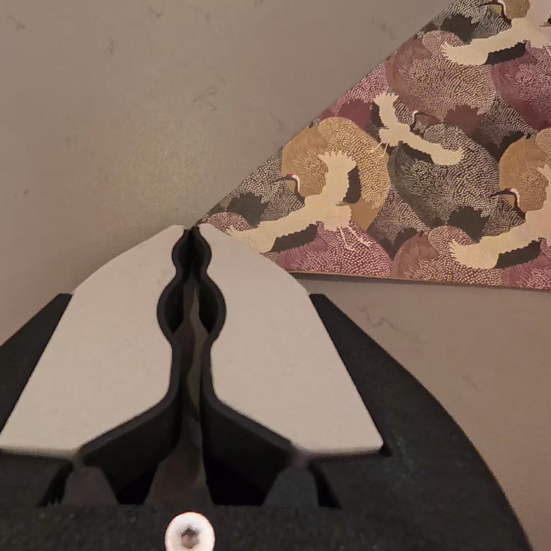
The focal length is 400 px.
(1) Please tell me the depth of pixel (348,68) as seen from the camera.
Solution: 16.4 cm
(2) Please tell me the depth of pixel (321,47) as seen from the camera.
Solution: 16.3 cm
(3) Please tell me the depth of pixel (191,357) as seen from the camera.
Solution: 13.7 cm
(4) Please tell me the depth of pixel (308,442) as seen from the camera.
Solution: 6.7 cm
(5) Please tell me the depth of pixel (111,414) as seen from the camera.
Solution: 6.4 cm
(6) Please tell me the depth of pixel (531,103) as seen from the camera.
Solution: 17.5 cm
